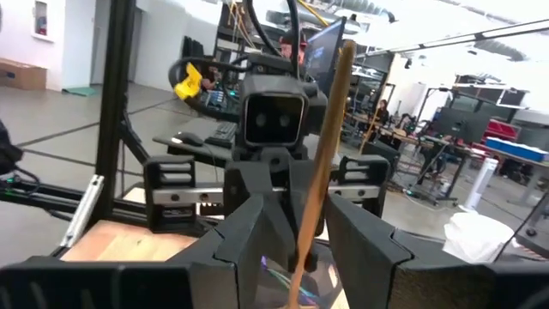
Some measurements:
[request] Please give distance of point (74,146) from point (526,85). In metres, please.
[reply] around 7.12 metres
[request] Between point (173,76) and point (455,52), which is nearer the lens?
[reply] point (173,76)
[request] quick check: point (30,130) or point (22,43) closer to cam?
[reply] point (30,130)
[request] the depth at point (526,85)? In metres, please.
[reply] around 4.91 metres
[request] What distance separates point (74,146) from the camera? In metres, please.
[reply] around 3.19 metres
[request] please estimate depth for point (21,227)
In metres, please.
[reply] around 0.56 metres
[request] I need the actual distance from point (173,76) to point (30,130), not the on-screen one. In metres, please.
[reply] around 4.15 metres
